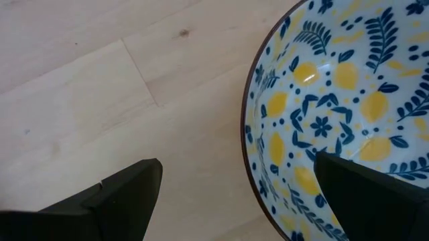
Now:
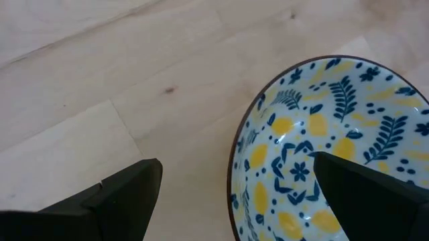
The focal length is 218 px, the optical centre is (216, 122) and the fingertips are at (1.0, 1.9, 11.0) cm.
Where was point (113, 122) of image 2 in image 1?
[125, 65]
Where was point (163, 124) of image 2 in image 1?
[177, 69]
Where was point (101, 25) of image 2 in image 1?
out of view
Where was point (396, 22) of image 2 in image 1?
out of view
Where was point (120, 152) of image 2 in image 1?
[131, 96]
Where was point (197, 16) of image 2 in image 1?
out of view
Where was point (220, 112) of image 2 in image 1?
[237, 59]
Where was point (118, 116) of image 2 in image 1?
[130, 59]
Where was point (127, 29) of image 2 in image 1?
out of view
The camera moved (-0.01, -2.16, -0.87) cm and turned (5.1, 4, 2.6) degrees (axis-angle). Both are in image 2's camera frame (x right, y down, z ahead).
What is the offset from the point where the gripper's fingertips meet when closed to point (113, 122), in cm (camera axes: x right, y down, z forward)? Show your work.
In image 1: (125, 65)
Lens distortion: small
With the camera's turn undone = (125, 65) rotated by (-5.1, -4, -2.6) degrees = (106, 88)
Parallax in y = 88 − 122 = -34 px
Pixels from centre = 88 − 122 = -34 px
Depth = (focal length × move down − pixels from centre × move ahead) / parallax = (218 × (-2.16) − (-34) × (-0.87)) / (-34) = (-470.88 − 29.58) / (-34) = -500.46 / (-34) = 14.7 cm
Right of the camera = (x − centre x) × depth / focal length = (113 − 216) × 14.7 / 218 = -6.9 cm
Down from the camera = (y − centre y) × depth / focal length = (122 − 122) × 14.7 / 218 = 0.0 cm
From the fingertips = (right, down, depth) − fingertips = (-6.9, 0.0, 14.7) − (1.0, 1.9, 11.0) = (-7.9, -1.9, 3.7) cm
Would the fingertips close on that exact spot? no
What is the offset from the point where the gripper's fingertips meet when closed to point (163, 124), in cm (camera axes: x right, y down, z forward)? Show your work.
In image 1: (177, 69)
Lens distortion: small
With the camera's turn undone = (177, 69) rotated by (-5.1, -4, -2.6) degrees = (160, 91)
Parallax in y = 91 − 124 = -33 px
Pixels from centre = 91 − 122 = -31 px
Depth = (focal length × move down − pixels from centre × move ahead) / parallax = (218 × (-2.16) − (-31) × (-0.87)) / (-33) = (-470.88 − 26.97) / (-33) = -497.85 / (-33) = 15.1 cm
Right of the camera = (x − centre x) × depth / focal length = (163 − 216) × 15.1 / 218 = -3.7 cm
Down from the camera = (y − centre y) × depth / focal length = (124 − 122) × 15.1 / 218 = 0.1 cm
From the fingertips = (right, down, depth) − fingertips = (-3.7, 0.1, 15.1) − (1.0, 1.9, 11.0) = (-4.7, -1.8, 4.1) cm
Would the fingertips close on that exact spot? no
